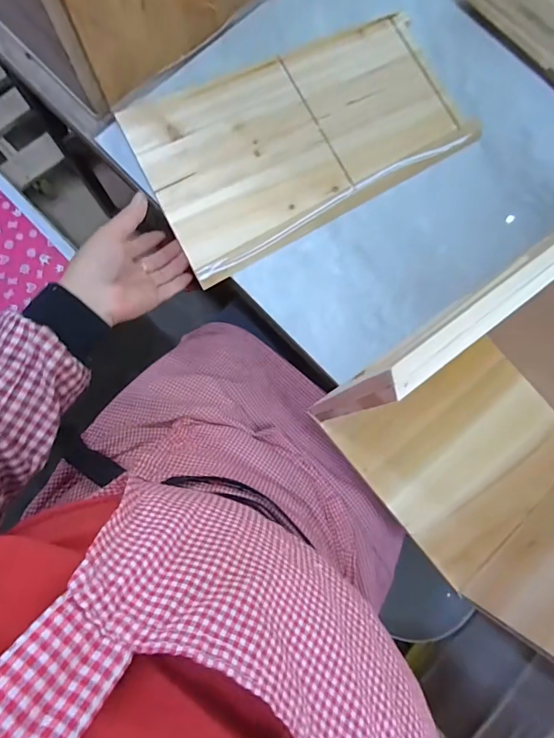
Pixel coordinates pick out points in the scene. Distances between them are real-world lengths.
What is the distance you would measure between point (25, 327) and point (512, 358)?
0.458 meters

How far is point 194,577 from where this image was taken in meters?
0.181

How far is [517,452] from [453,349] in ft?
0.902

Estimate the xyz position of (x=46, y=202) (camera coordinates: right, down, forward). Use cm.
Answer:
(-65.3, -47.1, 115.9)

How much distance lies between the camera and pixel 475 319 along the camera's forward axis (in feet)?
0.758

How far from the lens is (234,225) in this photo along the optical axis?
450 millimetres

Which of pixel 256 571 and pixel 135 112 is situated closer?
pixel 256 571

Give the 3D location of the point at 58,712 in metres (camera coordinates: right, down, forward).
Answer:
(-0.066, 0.103, 0.124)

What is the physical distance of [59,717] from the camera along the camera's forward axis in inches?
4.86

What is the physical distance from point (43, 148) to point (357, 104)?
104.3cm

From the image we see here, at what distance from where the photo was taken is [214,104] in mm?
474

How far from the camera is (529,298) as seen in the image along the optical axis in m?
0.248

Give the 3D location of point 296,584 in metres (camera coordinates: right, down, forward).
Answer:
(0.010, 0.109, 0.212)

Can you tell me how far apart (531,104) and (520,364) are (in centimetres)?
33.4

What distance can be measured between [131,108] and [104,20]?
8.2cm

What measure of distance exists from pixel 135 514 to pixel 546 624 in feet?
1.006

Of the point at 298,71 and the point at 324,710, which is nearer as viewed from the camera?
the point at 324,710

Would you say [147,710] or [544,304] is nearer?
[147,710]

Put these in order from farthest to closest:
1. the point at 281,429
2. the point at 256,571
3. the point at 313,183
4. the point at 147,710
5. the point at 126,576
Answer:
the point at 281,429, the point at 313,183, the point at 256,571, the point at 126,576, the point at 147,710

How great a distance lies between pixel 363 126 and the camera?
0.479 metres

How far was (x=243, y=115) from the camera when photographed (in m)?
0.471

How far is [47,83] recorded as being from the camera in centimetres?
50.2

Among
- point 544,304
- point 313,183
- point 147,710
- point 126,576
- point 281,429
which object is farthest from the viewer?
point 281,429
